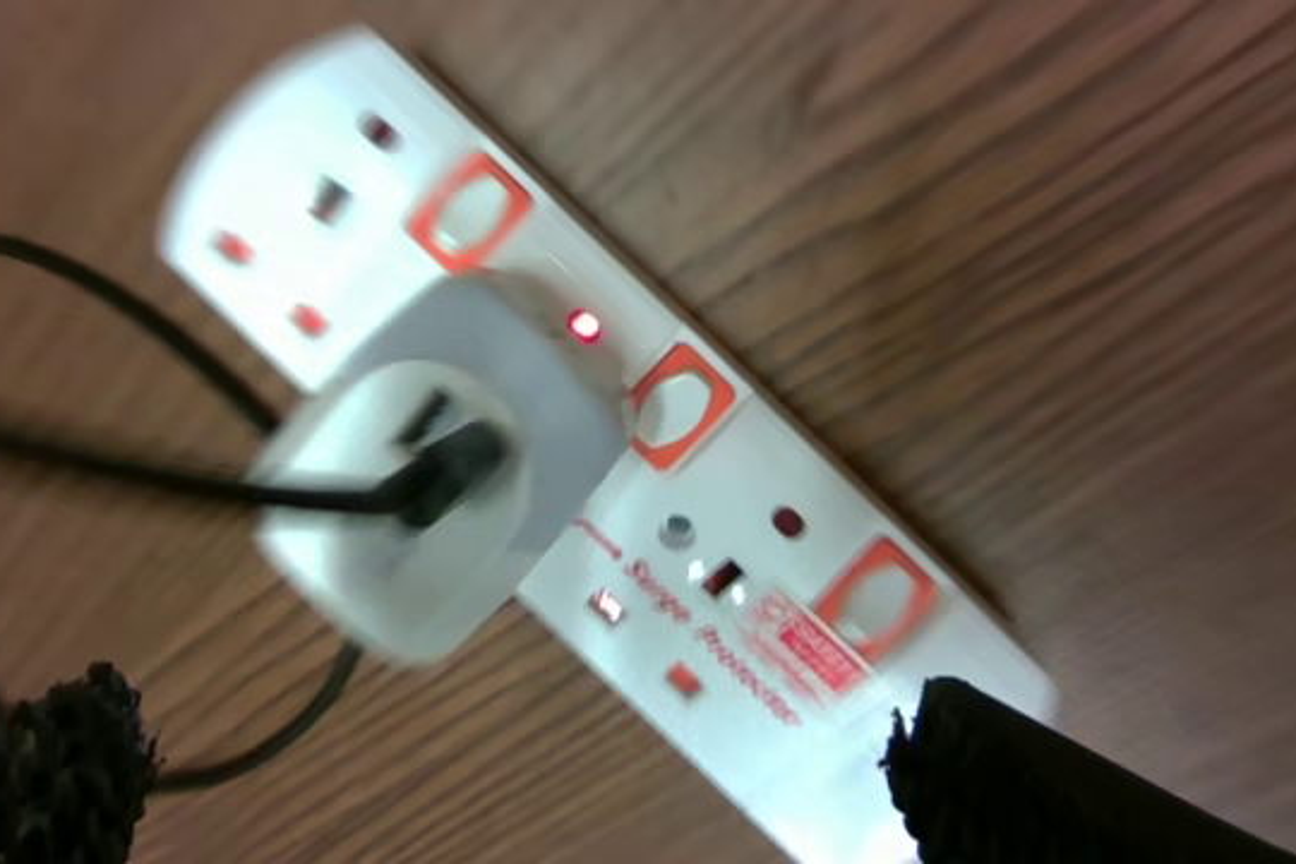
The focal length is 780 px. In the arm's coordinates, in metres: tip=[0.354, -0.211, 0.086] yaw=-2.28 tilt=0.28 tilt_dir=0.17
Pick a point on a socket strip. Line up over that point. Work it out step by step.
Socket strip: at (733, 586)
Going straight down, the gripper lands at: (610, 523)
Gap right in the image ≈ 0.025 m
Gap up in the image ≈ -0.012 m
Image right, in the arm's axes = (cos(yaw), sin(yaw)) = (cos(-2.28), sin(-2.28)) = (-0.651, -0.759)
Image up, in the arm's axes = (-sin(yaw), cos(yaw)) = (0.759, -0.651)
Move = gap right · image right + gap up · image up = 0.025 · (-0.651, -0.759) + (-0.012) · (0.759, -0.651) = (-0.025, -0.011) m
Goal = tip + move = (0.354, -0.211) + (-0.025, -0.011) = (0.329, -0.222) m
Length of the move = √((-0.025)² + (-0.011)²) = 0.027 m
Lined up to begin with (within 0.02 m)? 0.027 ≥ 0.02, so no
